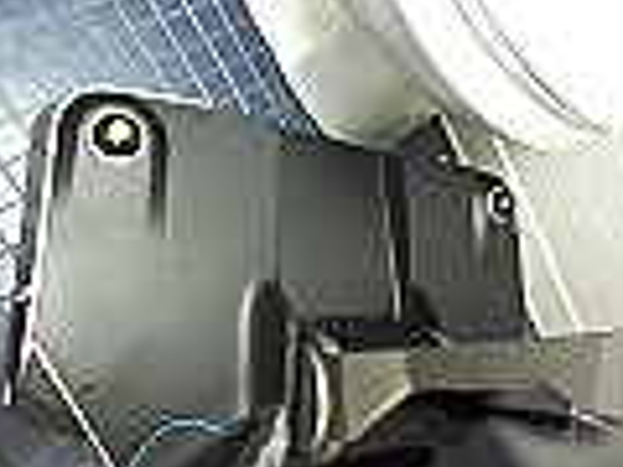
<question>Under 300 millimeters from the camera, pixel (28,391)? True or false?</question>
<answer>false</answer>
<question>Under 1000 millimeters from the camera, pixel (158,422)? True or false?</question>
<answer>true</answer>
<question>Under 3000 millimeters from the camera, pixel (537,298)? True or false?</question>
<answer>true</answer>
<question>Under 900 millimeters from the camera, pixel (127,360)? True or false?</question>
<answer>true</answer>
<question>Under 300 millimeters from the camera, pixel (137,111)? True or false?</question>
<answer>false</answer>
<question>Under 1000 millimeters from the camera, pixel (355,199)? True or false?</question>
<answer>true</answer>
